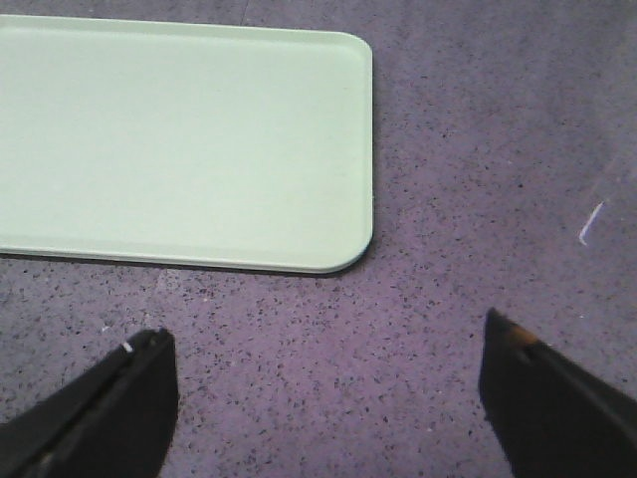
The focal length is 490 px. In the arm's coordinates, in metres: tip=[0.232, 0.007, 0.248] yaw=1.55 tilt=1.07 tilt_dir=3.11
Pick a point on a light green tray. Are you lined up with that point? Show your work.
Light green tray: pixel (171, 143)
Where the gripper would land if it went straight down: below the image
Gap right in the image ≈ -0.113 m
Gap up in the image ≈ 0.241 m
Image right, in the arm's axes = (cos(yaw), sin(yaw)) = (cos(1.55), sin(1.55)) = (0.021, 1.000)
Image up, in the arm's axes = (-sin(yaw), cos(yaw)) = (-1.000, 0.021)
Move = gap right * image right + gap up * image up = -0.113 * (0.021, 1.000) + 0.241 * (-1.000, 0.021) = (-0.243, -0.108) m
New position = tip + move = (0.232, 0.007) + (-0.243, -0.108) = (-0.011, -0.101) m
Length of the move = sqrt((-0.243)^2 + (-0.108)^2) = 0.266 m
Lined up (within 0.02 m)? 0.266 >= 0.02, so no
